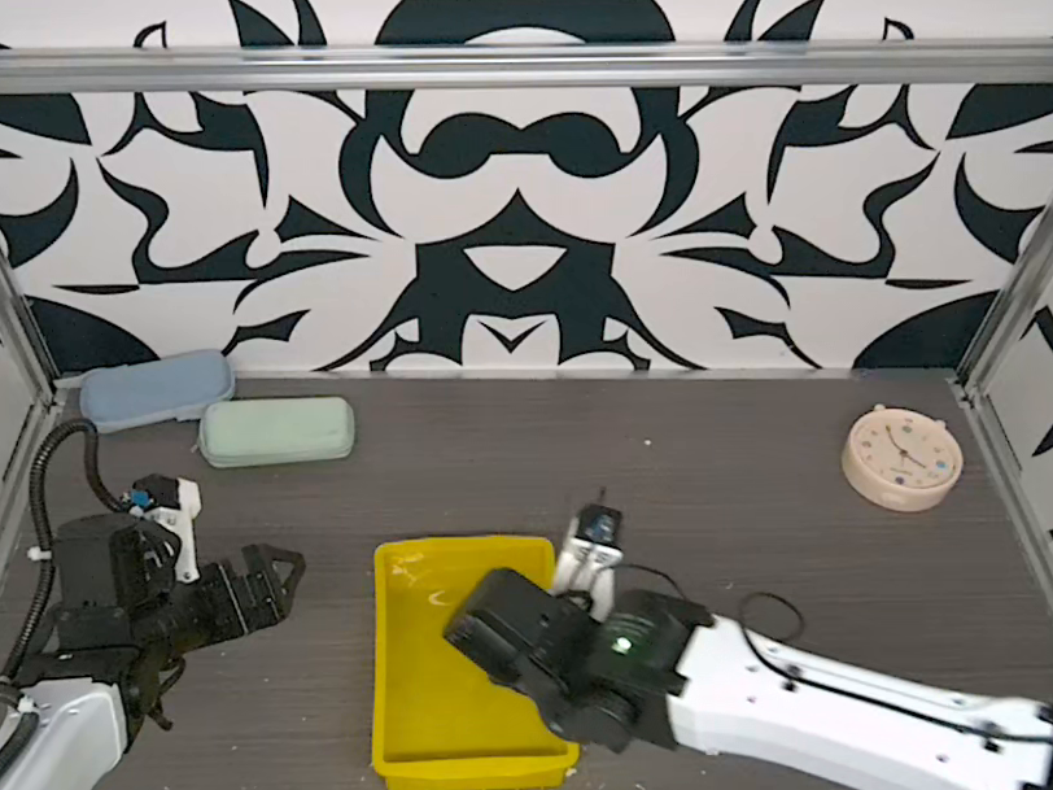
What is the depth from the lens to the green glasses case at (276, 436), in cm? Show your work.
Real size ≈ 18.2 cm
Edge pixels: (199, 436), (354, 436)
Apparent size = 354 − 199 = 155 px
Focal length ≈ 980 px
Depth = focal length × real size / apparent size = 980 × 18.2 / 155 = 115.1 cm
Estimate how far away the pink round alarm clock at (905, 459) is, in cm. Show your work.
Real size ≈ 14.0 cm
Edge pixels: (844, 459), (966, 459)
Apparent size = 966 − 844 = 122 px
Depth = focal length × real size / apparent size = 980 × 14.0 / 122 = 112.5 cm
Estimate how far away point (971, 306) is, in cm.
119.9
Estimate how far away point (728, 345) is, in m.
1.25
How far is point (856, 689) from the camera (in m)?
0.51
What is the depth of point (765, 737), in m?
0.52
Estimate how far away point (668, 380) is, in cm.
125.7
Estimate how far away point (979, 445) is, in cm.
120.9
